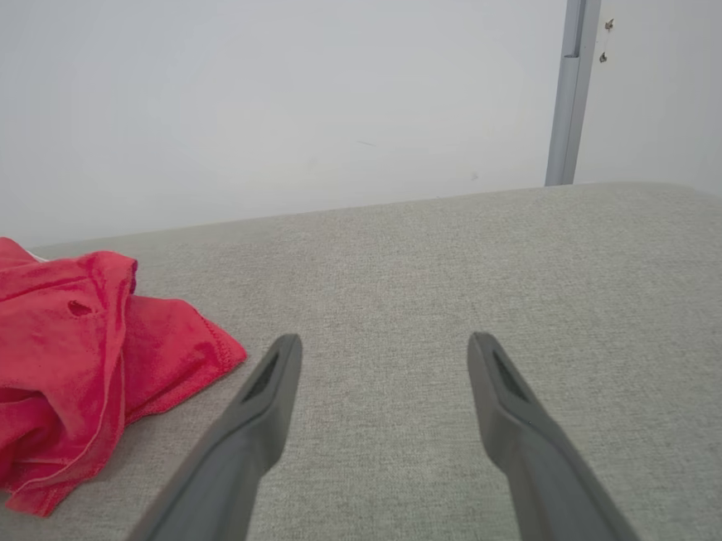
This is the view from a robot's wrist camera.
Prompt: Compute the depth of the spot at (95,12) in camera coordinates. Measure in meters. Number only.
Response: 0.473

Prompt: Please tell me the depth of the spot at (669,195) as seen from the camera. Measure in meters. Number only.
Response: 0.380

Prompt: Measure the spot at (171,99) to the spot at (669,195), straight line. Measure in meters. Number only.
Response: 0.570

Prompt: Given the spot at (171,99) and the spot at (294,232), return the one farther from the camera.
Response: spot at (171,99)

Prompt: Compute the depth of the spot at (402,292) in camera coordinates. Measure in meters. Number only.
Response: 0.285

